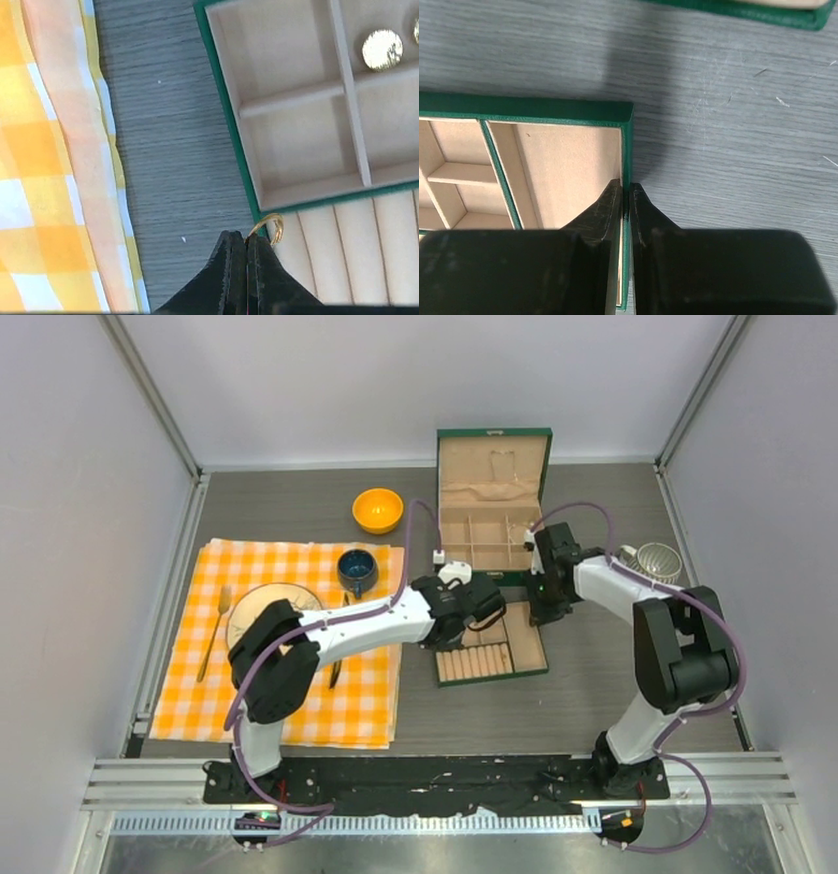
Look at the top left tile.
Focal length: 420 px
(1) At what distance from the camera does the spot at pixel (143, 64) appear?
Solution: ~0.195 metres
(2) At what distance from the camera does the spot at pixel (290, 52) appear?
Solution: ~0.178 metres
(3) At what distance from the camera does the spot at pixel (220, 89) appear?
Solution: ~0.181 metres
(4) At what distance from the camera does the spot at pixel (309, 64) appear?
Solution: ~0.178 metres
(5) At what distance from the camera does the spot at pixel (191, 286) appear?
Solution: ~0.096 metres
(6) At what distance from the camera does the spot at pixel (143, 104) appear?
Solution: ~0.200 metres
